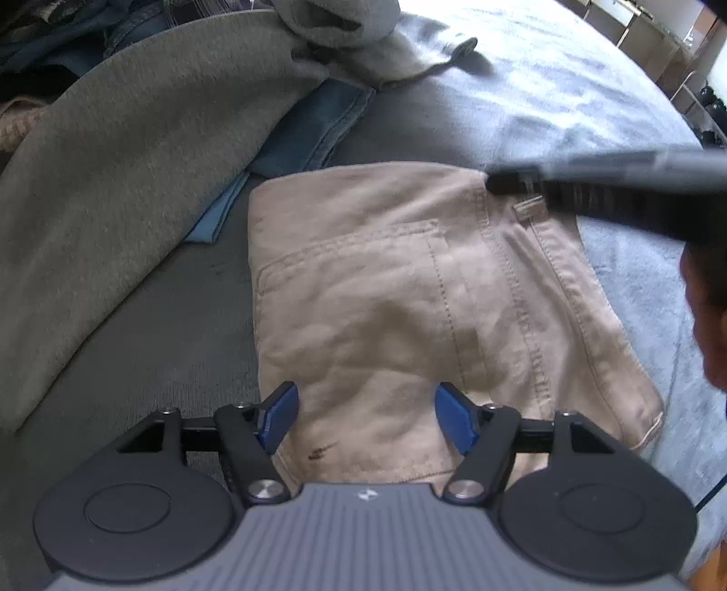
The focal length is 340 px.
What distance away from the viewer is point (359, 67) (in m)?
0.285

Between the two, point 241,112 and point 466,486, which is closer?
point 466,486

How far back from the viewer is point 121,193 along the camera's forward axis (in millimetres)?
209

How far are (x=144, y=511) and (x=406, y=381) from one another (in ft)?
0.437

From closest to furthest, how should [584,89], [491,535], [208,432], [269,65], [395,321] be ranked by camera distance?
[491,535] → [208,432] → [395,321] → [269,65] → [584,89]

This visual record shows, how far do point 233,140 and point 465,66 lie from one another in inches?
11.86

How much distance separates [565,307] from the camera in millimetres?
165

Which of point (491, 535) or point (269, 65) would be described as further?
point (269, 65)

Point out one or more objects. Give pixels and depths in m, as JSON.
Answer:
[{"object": "grey blanket", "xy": [567, 105], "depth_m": 0.336}, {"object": "knitted grey sweater", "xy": [127, 172], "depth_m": 0.211}, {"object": "folded beige trousers", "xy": [409, 309], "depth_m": 0.170}]

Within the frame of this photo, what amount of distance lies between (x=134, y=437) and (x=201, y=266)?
0.168 m

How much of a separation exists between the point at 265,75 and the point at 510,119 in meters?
0.250

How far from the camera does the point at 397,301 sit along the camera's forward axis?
17.1 centimetres

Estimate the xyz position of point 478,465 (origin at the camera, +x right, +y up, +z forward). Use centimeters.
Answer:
(2.5, -3.5, 6.8)

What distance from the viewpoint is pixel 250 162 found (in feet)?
0.803

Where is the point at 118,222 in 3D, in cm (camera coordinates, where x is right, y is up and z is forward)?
(-19.3, 6.9, 20.7)

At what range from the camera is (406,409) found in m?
0.161

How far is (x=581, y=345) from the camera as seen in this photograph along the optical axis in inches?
6.09

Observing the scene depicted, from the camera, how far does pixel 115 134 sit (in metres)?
0.191
